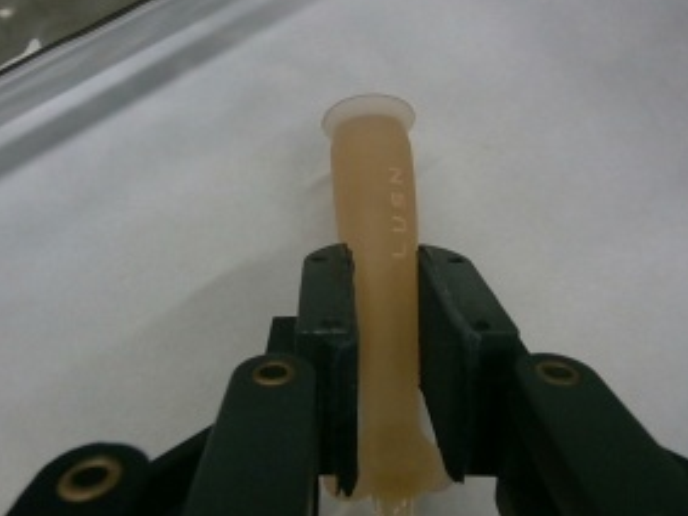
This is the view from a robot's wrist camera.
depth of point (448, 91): 14.7 cm
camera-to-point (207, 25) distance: 14.6 cm
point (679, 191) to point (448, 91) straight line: 6.9 cm
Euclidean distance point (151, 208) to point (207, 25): 5.7 cm
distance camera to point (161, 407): 11.1 cm
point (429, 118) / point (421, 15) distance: 3.6 cm
